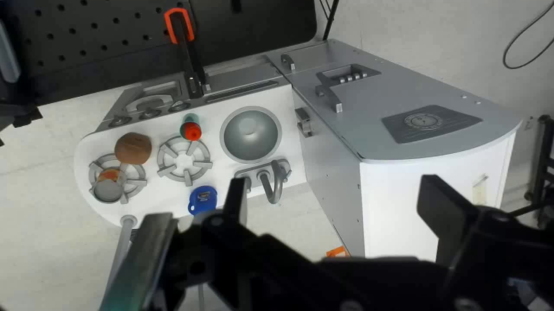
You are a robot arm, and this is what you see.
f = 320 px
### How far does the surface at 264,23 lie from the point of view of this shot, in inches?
Looks like 16.5 in.

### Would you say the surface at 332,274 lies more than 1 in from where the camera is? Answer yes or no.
Yes

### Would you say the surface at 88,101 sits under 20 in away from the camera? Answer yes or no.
No

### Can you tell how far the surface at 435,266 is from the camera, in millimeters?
Looks like 94 mm.

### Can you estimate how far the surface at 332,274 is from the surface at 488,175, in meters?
Straight line: 0.528 m.

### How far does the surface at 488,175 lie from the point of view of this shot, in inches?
Roughly 19.8 in.

